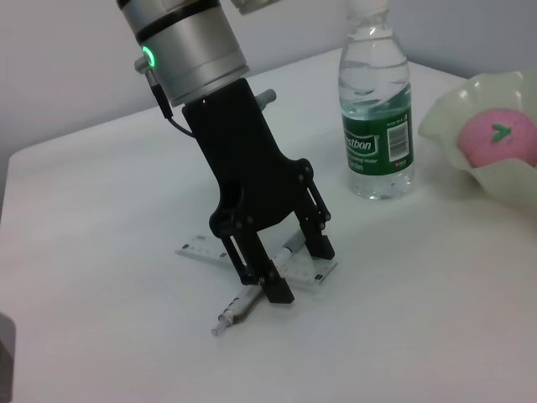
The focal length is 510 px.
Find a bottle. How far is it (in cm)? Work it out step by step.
Position in the image: (377, 126)
Endpoints: (339, 101), (411, 97)
Span in the image = sqrt((411 - 339)**2 + (101 - 97)**2) = 72 px
Real span ~ 5.9 cm
Depth = focal length * real span / span in the image = 510 * 5.9 / 72 = 41.8 cm
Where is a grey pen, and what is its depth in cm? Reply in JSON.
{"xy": [244, 306], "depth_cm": 36.8}
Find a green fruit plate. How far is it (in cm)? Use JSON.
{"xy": [449, 126], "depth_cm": 47.3}
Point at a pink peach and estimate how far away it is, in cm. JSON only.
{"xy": [495, 138], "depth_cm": 42.2}
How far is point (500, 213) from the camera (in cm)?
41.6
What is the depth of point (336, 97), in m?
0.709
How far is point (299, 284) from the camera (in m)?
0.387
